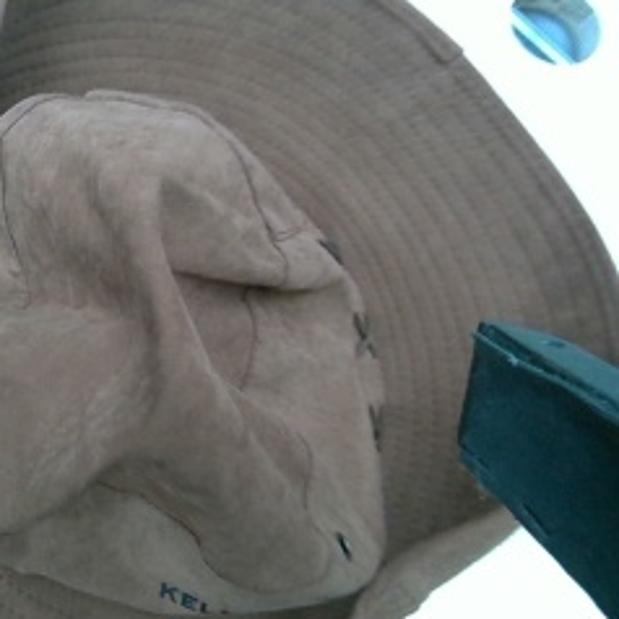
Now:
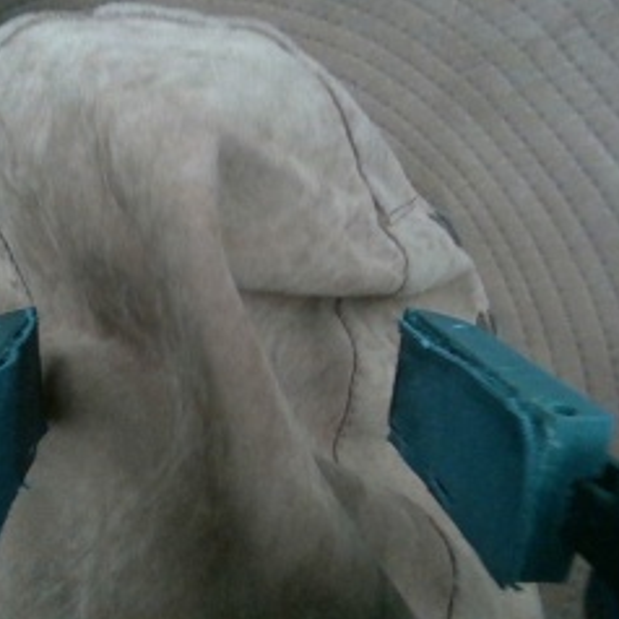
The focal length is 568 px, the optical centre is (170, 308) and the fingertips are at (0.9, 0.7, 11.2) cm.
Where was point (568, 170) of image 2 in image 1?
[418, 212]
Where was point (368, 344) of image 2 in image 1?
[264, 323]
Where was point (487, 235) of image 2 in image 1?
[365, 258]
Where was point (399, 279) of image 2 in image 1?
[281, 276]
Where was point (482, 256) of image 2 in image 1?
[361, 273]
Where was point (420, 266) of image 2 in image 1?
[298, 270]
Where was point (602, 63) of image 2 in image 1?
[438, 139]
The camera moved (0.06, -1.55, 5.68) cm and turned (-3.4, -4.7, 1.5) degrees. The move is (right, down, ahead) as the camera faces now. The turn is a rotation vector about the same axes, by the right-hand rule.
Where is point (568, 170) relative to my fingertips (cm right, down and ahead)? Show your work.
Match in image 1: (418, 212)
Lens distortion: small
With the camera's turn undone = (418, 212) rotated by (3.4, 4.7, -1.5) degrees = (476, 165)
Parallax in x = 476 - 568 = -92 px
Pixels from centre = 476 - 170 = 306 px
Depth = (focal length * move right - pixels from centre * move ahead) / parallax = (568 * 0.06 - 306 * 5.68) / (-92) = (34.08 - 1738.08) / (-92) = -1704 / (-92) = 18.5 cm
Right of the camera: about 13.1 cm
Down from the camera: about -4.6 cm
From the fingertips = (right, down, depth) - fingertips = (13.1, -4.6, 18.5) - (0.9, 0.7, 11.2) = (12.2, -5.3, 7.3) cm
Between the fingers? no
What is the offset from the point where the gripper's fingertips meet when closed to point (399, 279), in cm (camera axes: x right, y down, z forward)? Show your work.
Match in image 1: (281, 276)
Lens distortion: small
With the camera's turn undone = (281, 276) rotated by (3.4, 4.7, -1.5) degrees = (330, 237)
Parallax in x = 330 - 399 = -69 px
Pixels from centre = 330 - 170 = 160 px
Depth = (focal length * move right - pixels from centre * move ahead) / parallax = (568 * 0.06 - 160 * 5.68) / (-69) = (34.08 - 908.8) / (-69) = -874.72 / (-69) = 12.7 cm
Right of the camera = (x - centre x) * depth / focal length = (399 - 170) * 12.7 / 568 = 5.1 cm
Down from the camera = (y - centre y) * depth / focal length = (279 - 308) * 12.7 / 568 = -0.6 cm
From the fingertips = (right, down, depth) - fingertips = (5.1, -0.6, 12.7) - (0.9, 0.7, 11.2) = (4.2, -1.3, 1.5) cm
Between the fingers? no
